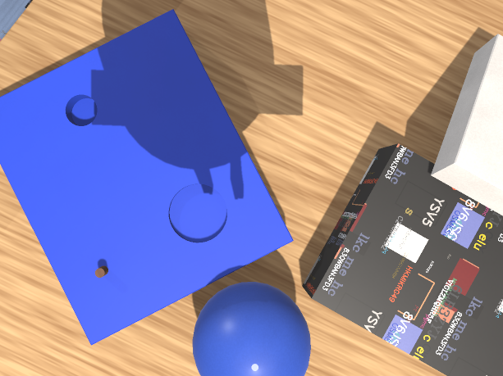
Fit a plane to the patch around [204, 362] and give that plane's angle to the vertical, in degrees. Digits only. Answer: 39
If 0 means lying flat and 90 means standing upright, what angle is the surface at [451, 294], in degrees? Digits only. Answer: 0
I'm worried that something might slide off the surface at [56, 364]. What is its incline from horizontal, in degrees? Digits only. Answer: 0
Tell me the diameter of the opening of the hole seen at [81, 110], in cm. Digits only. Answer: 1.6
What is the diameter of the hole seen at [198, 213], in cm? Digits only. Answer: 3.0
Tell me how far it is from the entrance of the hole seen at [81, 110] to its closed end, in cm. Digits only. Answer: 0.8
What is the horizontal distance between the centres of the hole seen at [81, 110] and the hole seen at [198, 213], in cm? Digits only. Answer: 7.9
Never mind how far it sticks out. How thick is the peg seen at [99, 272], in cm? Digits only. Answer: 0.5
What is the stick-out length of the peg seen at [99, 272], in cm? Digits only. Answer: 0.6
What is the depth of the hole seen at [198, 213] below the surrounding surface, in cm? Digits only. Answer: 0.3
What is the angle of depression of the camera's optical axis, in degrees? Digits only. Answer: 87
